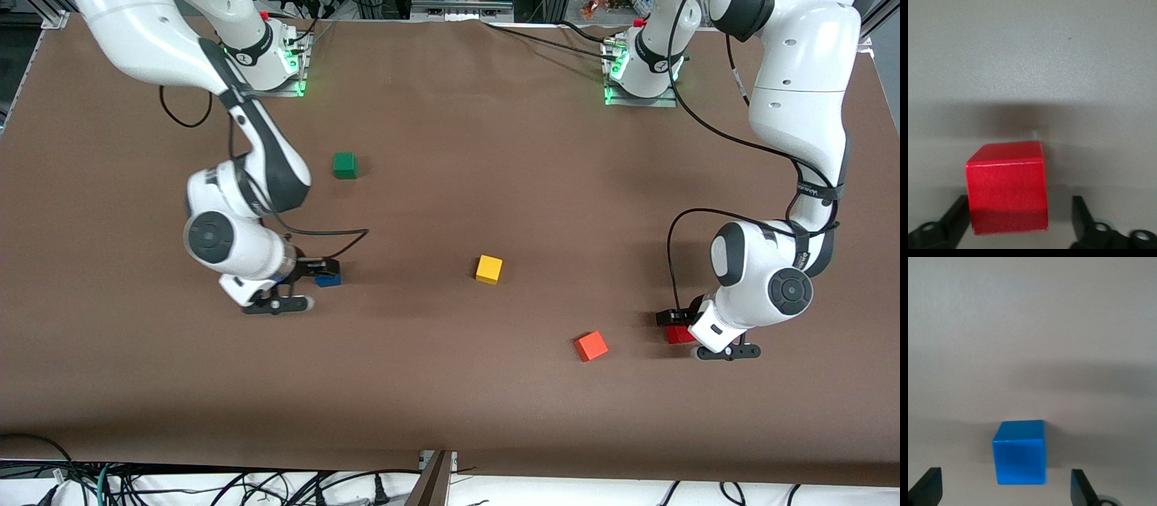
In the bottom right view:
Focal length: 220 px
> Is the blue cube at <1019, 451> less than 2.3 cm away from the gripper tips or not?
nope
